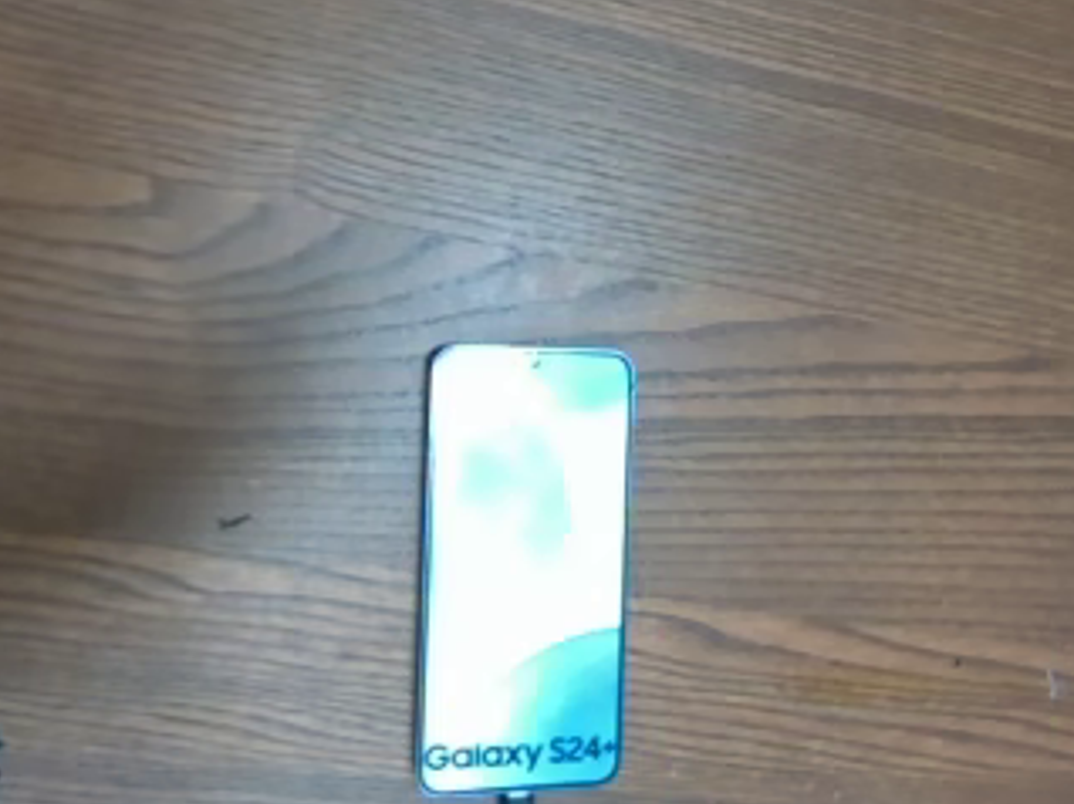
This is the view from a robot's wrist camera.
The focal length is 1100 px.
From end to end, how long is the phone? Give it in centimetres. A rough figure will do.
15 cm
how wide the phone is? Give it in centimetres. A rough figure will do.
7 cm
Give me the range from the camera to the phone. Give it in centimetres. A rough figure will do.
39 cm
